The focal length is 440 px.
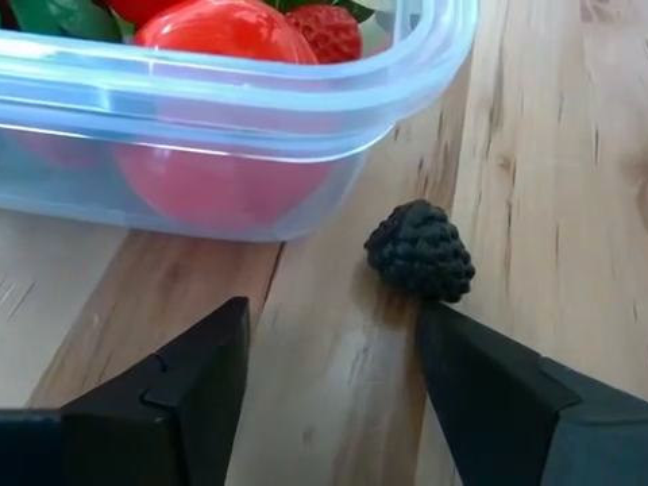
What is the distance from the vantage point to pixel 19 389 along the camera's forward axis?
0.327ft

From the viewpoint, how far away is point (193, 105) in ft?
0.230

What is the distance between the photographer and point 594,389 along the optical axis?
66 mm

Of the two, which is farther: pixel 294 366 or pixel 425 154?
pixel 425 154

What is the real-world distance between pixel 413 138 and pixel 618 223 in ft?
0.208

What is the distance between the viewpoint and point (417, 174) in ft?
0.435

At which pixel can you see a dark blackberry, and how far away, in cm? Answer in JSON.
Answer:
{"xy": [420, 253], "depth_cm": 10.4}

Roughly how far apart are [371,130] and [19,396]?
101 millimetres

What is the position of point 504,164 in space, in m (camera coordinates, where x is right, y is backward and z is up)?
(0.056, -0.138, 0.024)

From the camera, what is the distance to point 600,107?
158 millimetres

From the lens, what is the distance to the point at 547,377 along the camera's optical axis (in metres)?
0.069

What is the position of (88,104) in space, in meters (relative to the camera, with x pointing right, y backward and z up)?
(-0.040, -0.072, 0.024)

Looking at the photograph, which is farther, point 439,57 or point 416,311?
point 416,311

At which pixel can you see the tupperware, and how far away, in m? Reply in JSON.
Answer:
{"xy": [273, 128], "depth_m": 0.073}

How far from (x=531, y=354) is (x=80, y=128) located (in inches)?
3.53

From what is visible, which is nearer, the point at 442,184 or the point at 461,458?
the point at 461,458

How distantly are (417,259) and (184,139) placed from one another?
0.059m

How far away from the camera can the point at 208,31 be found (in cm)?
9.1

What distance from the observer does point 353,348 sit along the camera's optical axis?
106 mm
